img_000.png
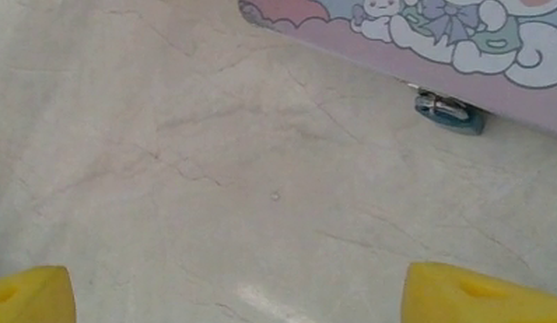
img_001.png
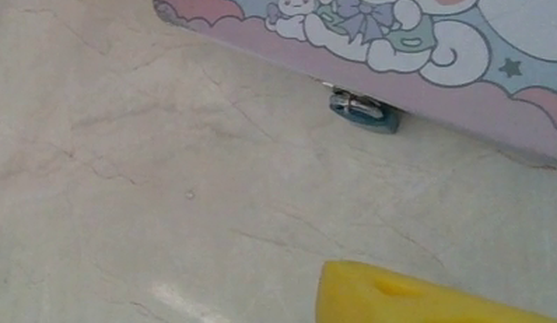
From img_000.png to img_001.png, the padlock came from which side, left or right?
right
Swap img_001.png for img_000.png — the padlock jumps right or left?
right
